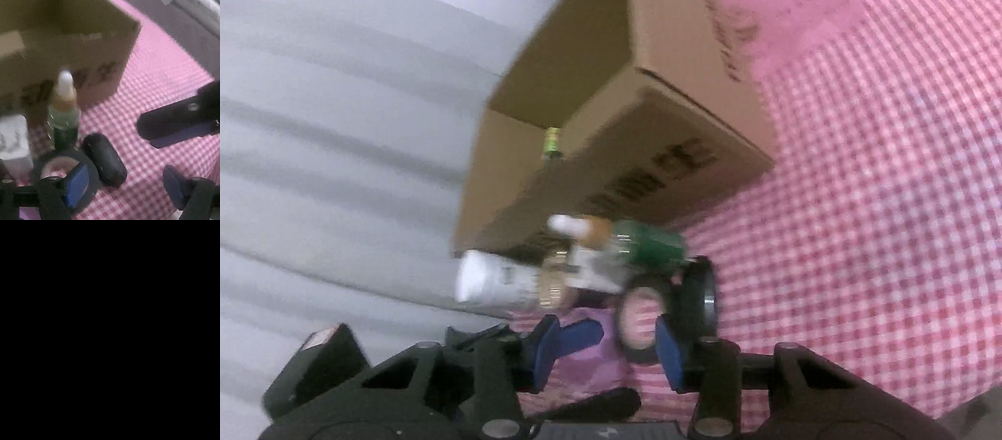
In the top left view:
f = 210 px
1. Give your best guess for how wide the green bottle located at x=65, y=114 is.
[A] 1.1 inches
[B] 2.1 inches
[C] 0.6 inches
[A] 1.1 inches
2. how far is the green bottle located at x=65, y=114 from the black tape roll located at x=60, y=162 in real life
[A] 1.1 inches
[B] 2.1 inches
[B] 2.1 inches
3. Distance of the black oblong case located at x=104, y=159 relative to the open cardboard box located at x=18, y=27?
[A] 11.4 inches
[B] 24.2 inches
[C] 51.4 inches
[A] 11.4 inches
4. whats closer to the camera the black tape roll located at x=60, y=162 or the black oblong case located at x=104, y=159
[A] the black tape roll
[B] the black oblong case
[B] the black oblong case
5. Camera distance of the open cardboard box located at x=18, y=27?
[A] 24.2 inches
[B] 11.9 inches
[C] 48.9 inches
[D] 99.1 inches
[B] 11.9 inches
